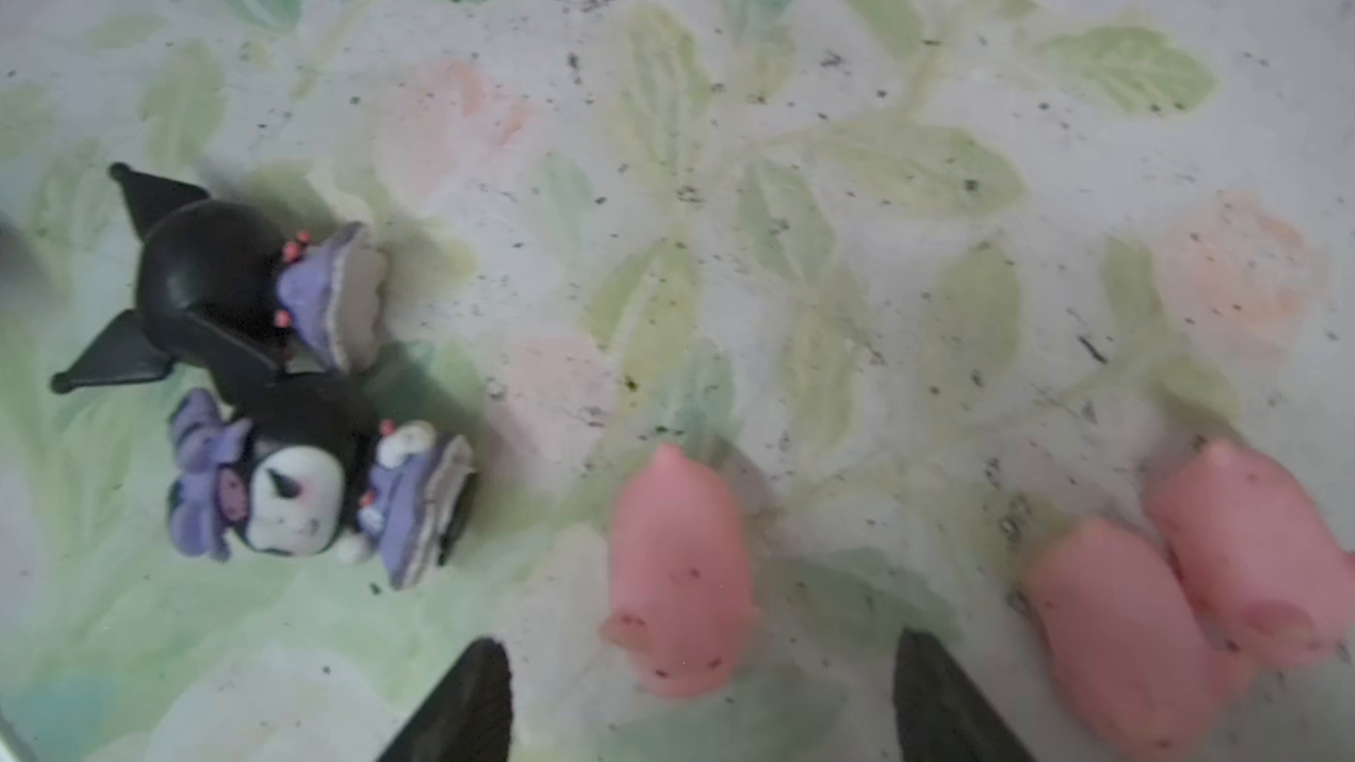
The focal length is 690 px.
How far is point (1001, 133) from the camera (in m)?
0.198
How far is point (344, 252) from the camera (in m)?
0.157
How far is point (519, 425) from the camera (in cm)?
17.4
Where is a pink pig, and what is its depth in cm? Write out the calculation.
Position in the image: (683, 610)
Endpoints: (610, 566), (750, 578)
Span in the image = sqrt((750 - 610)**2 + (578 - 566)**2) = 141 px
Real span ~ 3.0 cm
Distance from the camera = focal length * real span / span in the image = 690 * 3.0 / 141 = 14.7 cm
